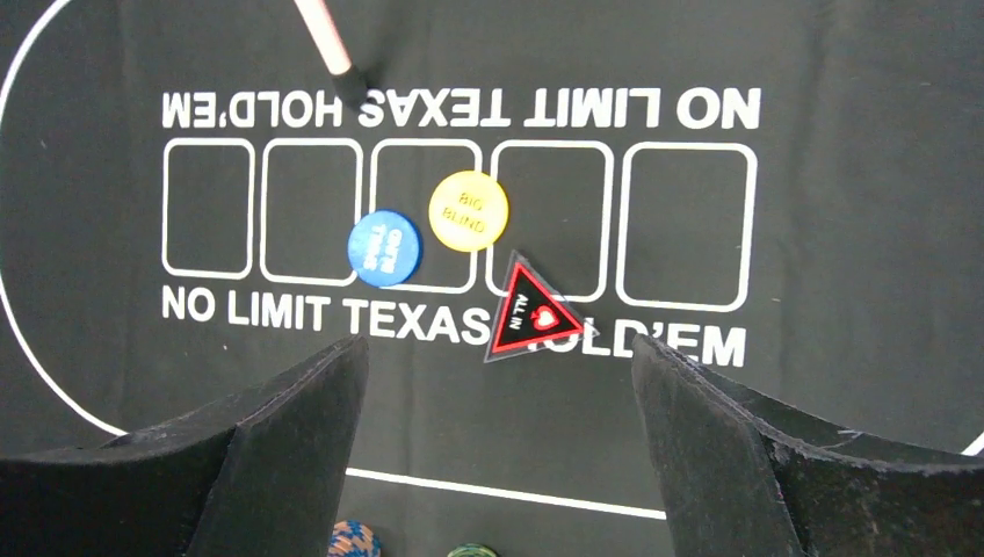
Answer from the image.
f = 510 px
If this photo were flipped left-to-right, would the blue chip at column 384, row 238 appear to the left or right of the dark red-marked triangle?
Right.
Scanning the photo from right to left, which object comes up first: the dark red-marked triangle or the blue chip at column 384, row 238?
The dark red-marked triangle.
